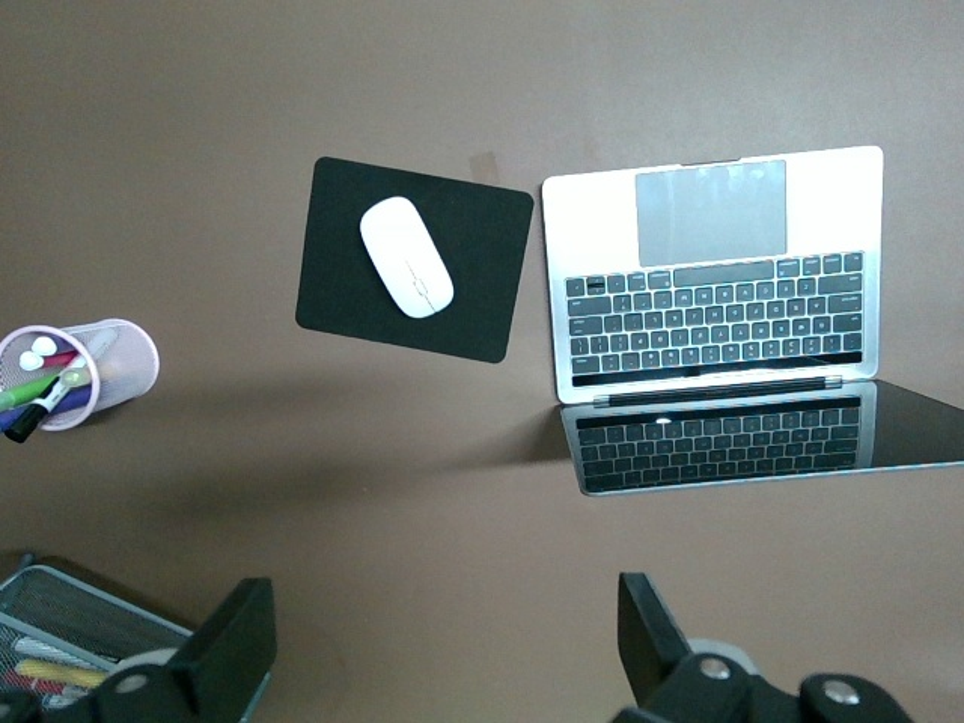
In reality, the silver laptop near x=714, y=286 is 30.1cm wide.
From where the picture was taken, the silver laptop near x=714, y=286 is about 53.7cm away.
